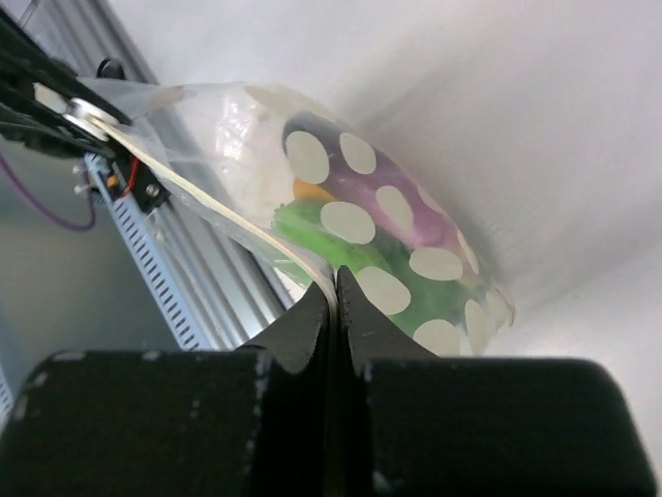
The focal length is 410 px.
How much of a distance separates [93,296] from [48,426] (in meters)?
0.60

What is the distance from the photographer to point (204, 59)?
0.49m

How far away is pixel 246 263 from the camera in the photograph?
451 millimetres

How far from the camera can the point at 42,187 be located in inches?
23.90

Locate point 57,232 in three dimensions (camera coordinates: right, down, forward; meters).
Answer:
(-0.402, 0.011, 0.587)

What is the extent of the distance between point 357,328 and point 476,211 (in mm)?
299

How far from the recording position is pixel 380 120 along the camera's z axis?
39.8cm

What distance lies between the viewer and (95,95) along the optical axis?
6.65 inches

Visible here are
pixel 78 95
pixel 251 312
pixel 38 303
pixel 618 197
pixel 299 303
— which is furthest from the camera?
pixel 38 303

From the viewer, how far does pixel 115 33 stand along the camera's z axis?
1.818ft

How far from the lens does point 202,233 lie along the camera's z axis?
1.568ft

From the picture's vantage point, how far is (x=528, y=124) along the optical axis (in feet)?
1.14

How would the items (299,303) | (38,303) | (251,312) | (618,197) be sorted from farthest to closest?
(38,303) → (251,312) → (618,197) → (299,303)

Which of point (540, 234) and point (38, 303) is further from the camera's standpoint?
point (38, 303)

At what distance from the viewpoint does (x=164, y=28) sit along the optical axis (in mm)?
517

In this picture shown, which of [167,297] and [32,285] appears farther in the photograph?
[32,285]

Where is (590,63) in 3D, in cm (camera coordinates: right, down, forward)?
(20.7, -13.0, 33.0)

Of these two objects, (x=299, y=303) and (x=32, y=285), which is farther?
(x=32, y=285)

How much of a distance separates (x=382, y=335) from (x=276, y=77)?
1.371 feet

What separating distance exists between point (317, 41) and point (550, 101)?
9.28 inches

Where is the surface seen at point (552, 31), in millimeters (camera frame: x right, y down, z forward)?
(183, -161, 342)

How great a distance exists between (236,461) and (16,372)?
0.78m

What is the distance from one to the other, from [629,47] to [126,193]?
1.768 ft
